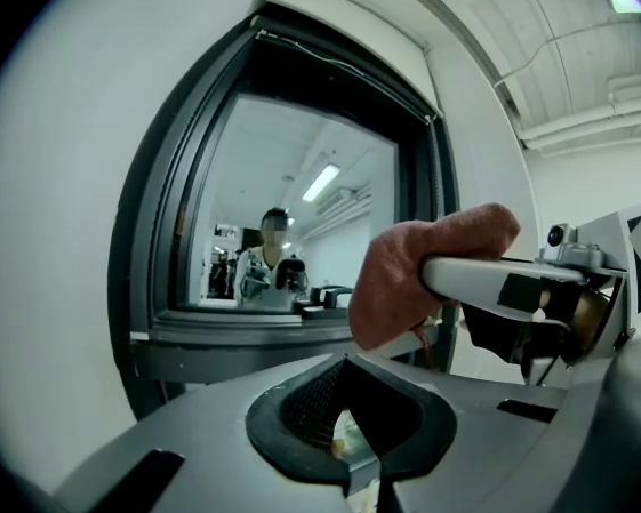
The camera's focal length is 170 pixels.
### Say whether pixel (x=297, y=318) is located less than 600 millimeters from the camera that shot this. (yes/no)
yes

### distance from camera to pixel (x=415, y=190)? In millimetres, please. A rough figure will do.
about 553 millimeters

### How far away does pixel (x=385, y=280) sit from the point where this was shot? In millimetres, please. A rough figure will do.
about 125 millimeters

